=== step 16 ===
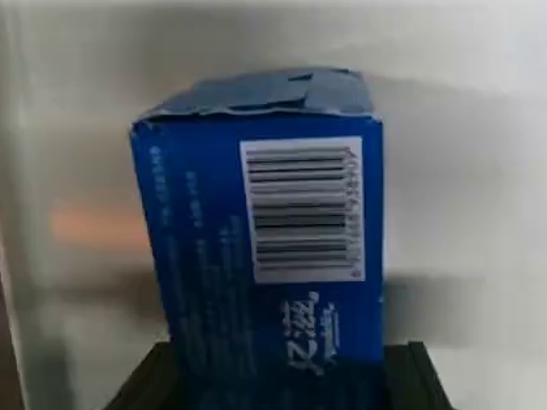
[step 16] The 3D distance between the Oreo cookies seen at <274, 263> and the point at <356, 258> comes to 18 mm.
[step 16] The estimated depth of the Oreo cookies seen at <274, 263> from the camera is 115 mm.
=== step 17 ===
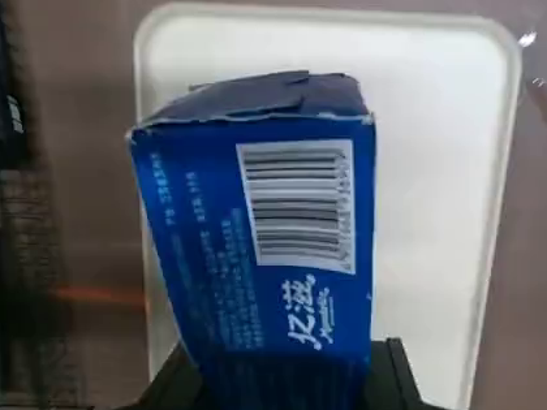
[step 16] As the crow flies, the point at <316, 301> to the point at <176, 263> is 33 mm.
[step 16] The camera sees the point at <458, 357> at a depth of 189 mm.
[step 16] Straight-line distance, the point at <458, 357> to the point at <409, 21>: 125 mm.
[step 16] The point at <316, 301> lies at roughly 117 mm from the camera.
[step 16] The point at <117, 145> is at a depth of 177 mm.
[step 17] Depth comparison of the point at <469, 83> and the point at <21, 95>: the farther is the point at <21, 95>.
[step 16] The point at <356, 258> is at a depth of 112 mm.
